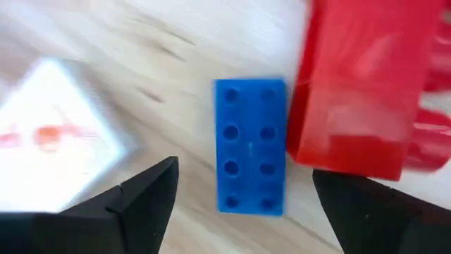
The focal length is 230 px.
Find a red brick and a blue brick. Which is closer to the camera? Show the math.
Red brick: pixel (366, 92), depth ≈ 7.8 cm
Blue brick: pixel (251, 144), depth ≈ 10.2 cm
Depths: 7.8 < 10.2
Answer: red brick
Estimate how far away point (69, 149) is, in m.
0.126
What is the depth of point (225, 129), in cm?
10.4
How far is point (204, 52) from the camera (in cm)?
12.3
